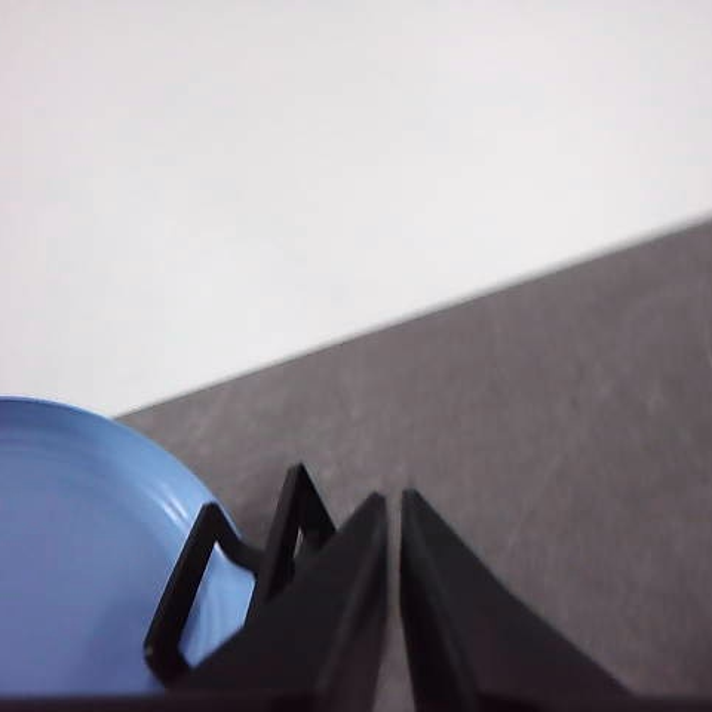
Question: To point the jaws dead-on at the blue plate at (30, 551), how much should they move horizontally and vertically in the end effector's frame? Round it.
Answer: left 7 in, down 5 in

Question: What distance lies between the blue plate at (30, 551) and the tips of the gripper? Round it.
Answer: roughly 11 in

